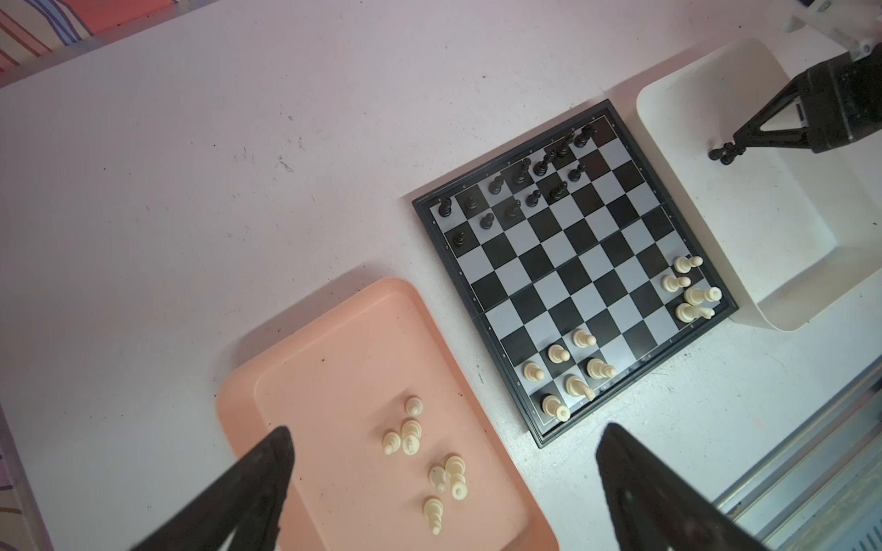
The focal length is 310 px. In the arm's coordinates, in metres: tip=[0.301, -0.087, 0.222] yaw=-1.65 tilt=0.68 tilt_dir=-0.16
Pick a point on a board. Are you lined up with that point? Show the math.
Board: pixel (580, 267)
Going straight down, the gripper lands at: (426, 378)
Error right in the picture ≈ 0.155 m
Error up in the picture ≈ 0.100 m
Picture right, in the arm's axes = (cos(yaw), sin(yaw)) = (cos(-1.65), sin(-1.65)) = (-0.079, -0.997)
Picture up, in the arm's axes = (-sin(yaw), cos(yaw)) = (0.997, -0.079)
Move = error right · picture right + error up · picture up = 0.155 · (-0.079, -0.997) + 0.100 · (0.997, -0.079) = (0.087, -0.162) m
New position = tip + move = (0.301, -0.087) + (0.087, -0.162) = (0.388, -0.249) m
Length of the move = √(0.087² + (-0.162)²) = 0.184 m
Lined up (within 0.02 m)? 0.184 ≥ 0.02, so no
